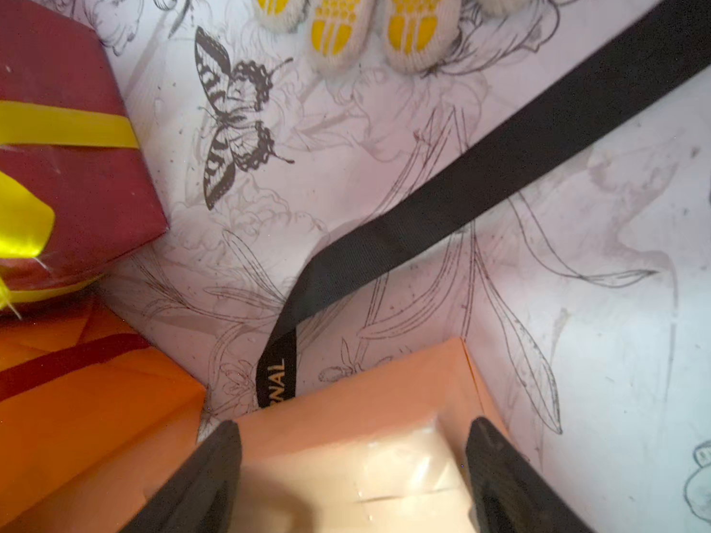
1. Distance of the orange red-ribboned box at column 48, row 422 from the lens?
about 16.2 centimeters
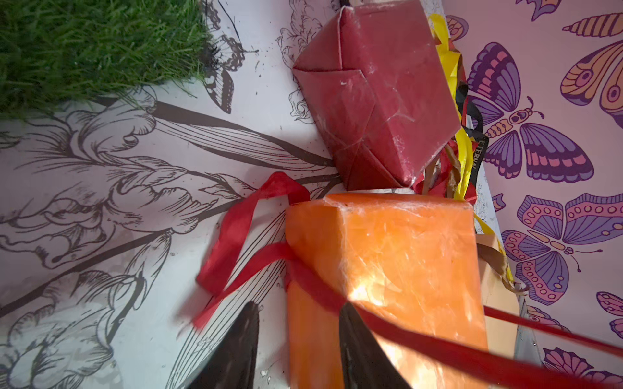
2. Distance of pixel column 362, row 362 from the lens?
about 6.3 centimeters
